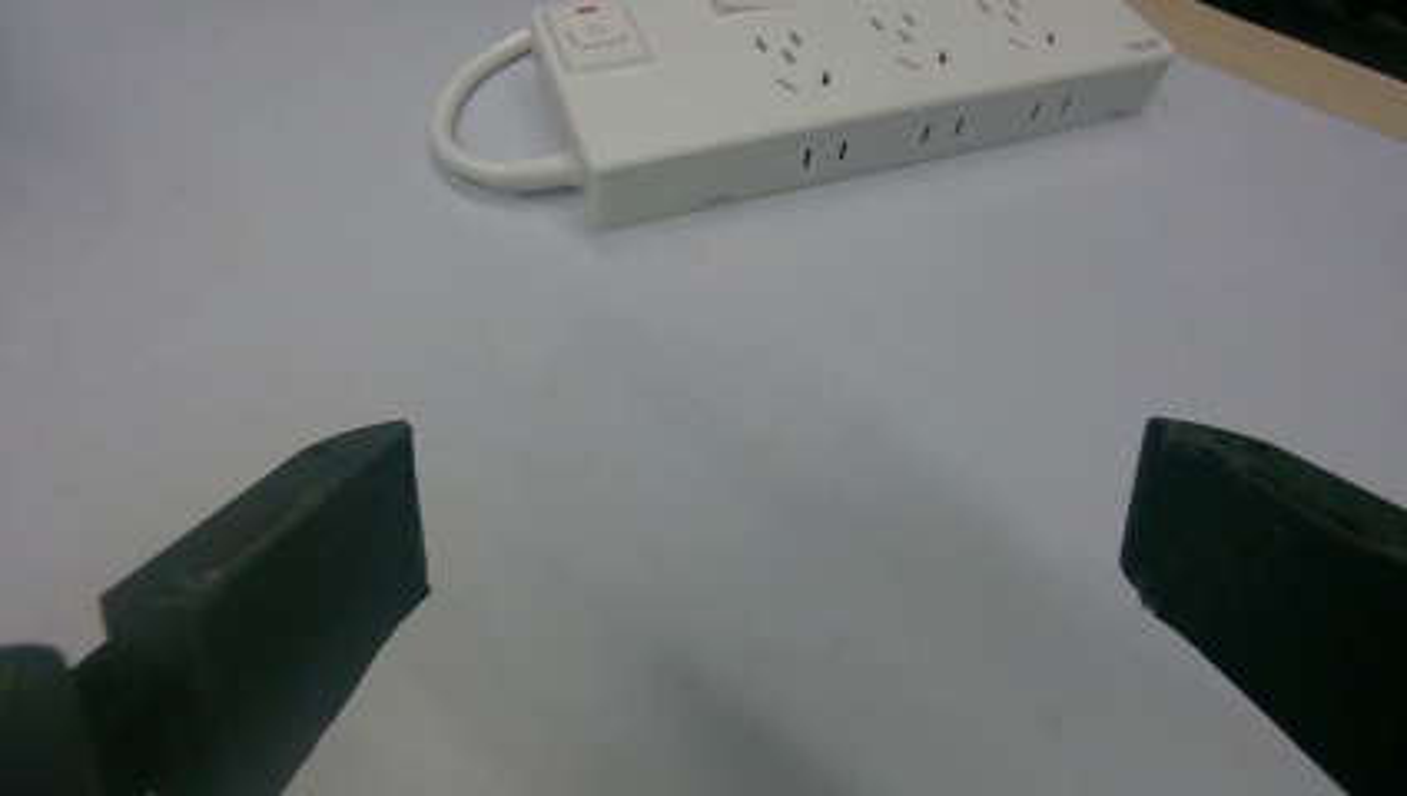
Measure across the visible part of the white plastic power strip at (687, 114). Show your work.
Real span ~ 24.9 cm
Opposite edges: (436, 114), (1129, 114)
Span in pixels = 1129 - 436 = 693 px
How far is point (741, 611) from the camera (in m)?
0.165
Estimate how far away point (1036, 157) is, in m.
0.254
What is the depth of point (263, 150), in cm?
23.7
